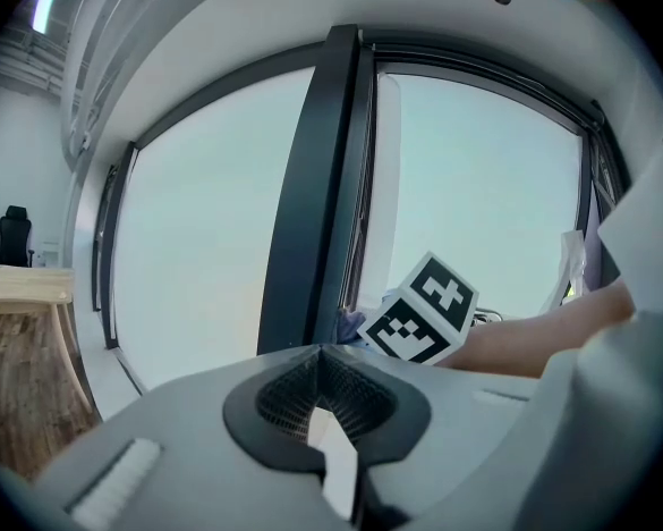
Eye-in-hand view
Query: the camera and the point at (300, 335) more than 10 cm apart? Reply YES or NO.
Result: YES.
